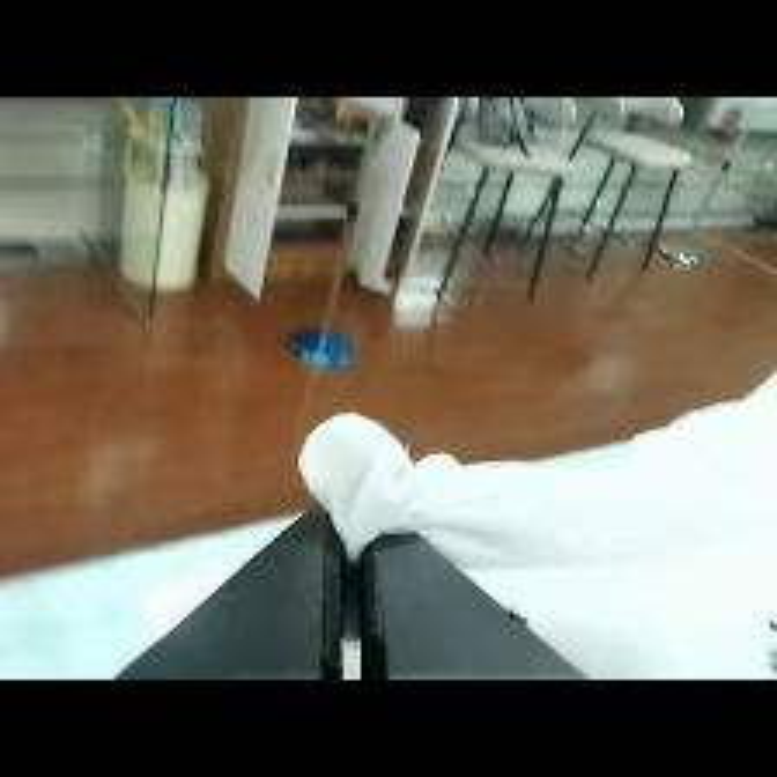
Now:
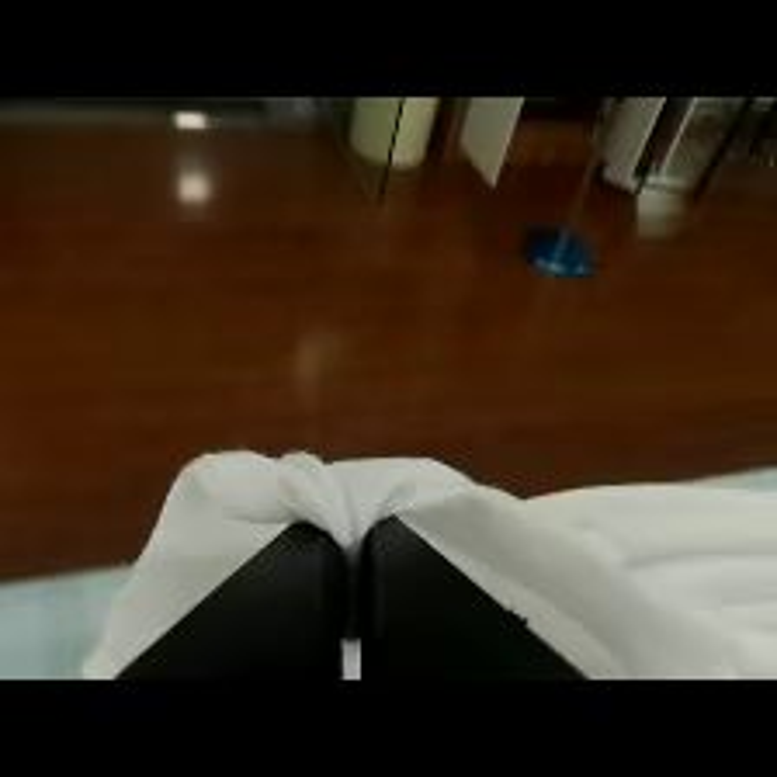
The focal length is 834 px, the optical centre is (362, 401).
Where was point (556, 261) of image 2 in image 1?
[322, 356]
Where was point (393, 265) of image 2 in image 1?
[167, 379]
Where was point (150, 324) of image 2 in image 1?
out of view
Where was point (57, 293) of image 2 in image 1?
out of view
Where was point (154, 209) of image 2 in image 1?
out of view
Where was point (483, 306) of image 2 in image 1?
[257, 408]
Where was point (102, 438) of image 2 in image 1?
out of view
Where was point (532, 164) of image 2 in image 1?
[294, 277]
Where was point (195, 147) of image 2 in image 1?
out of view
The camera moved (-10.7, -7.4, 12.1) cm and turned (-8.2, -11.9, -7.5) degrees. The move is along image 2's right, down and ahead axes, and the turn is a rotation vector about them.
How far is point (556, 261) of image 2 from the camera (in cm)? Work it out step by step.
Same point in image 1: (322, 356)
Lens distortion: small
Corrected for the turn = (322, 356) rotated by (8.2, 11.9, 7.5) degrees = (512, 240)
Disparity in x = 512 − 556 = -44 px
Pixels from centre = 512 − 362 = 150 px
Depth = (focal length × move right − pixels from centre × move ahead) / disparity = (834 × (-10.7) − 150 × 12.1) / (-44) = (-8923.8 − 1815) / (-44) = -10738.8 / (-44) = 244.1 cm
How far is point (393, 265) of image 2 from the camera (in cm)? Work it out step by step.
Same point in image 1: (167, 379)
Lens distortion: small
Corrected for the turn = (167, 379) rotated by (8.2, 11.9, 7.5) degrees = (354, 246)
Disparity in x = 354 − 393 = -39 px
Pixels from centre = 354 − 362 = -8 px
Depth = (focal length × move right − pixels from centre × move ahead) / disparity = (834 × (-10.7) − (-8) × 12.1) / (-39) = (-8923.8 − (-96.8)) / (-39) = -8827 / (-39) = 226.3 cm
